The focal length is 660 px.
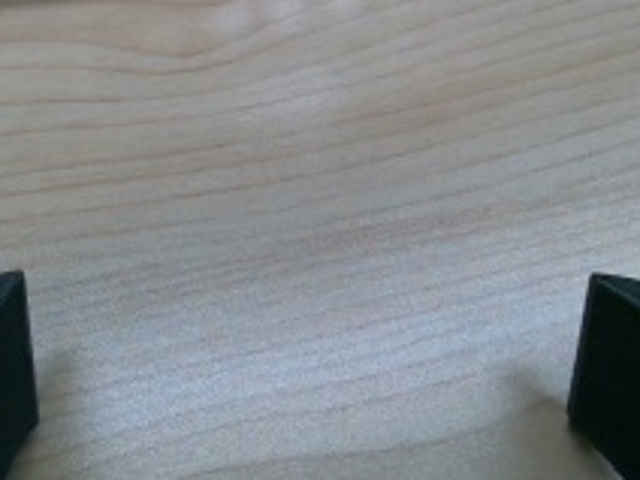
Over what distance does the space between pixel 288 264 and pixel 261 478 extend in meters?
0.038

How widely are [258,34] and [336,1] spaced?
2.1 cm

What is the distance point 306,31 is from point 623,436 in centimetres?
10.3

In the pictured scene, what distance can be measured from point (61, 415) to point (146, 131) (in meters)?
0.059

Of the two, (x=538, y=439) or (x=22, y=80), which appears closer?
(x=538, y=439)

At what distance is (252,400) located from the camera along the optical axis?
105mm

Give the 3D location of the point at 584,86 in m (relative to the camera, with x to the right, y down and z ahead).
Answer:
(0.055, -0.032, 0.146)

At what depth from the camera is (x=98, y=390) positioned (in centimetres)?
10.3

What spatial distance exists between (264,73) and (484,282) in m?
0.063

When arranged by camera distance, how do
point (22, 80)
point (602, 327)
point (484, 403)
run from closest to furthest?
point (602, 327) < point (484, 403) < point (22, 80)

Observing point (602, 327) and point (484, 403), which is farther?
point (484, 403)

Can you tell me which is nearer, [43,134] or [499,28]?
[43,134]

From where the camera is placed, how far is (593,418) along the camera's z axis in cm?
9.7

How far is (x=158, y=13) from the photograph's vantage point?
0.147m

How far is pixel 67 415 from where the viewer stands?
0.100m

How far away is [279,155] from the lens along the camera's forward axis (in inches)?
5.12

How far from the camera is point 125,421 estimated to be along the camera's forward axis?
0.330ft

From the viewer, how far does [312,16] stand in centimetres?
15.0

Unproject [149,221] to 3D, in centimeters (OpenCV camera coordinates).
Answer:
(-3.2, -0.3, 12.0)

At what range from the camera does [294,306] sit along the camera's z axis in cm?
11.4

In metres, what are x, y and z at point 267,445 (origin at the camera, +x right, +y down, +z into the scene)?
(-0.008, 0.032, 0.101)

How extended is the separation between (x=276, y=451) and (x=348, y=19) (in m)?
0.097

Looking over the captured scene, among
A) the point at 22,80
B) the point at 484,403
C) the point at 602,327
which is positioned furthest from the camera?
the point at 22,80
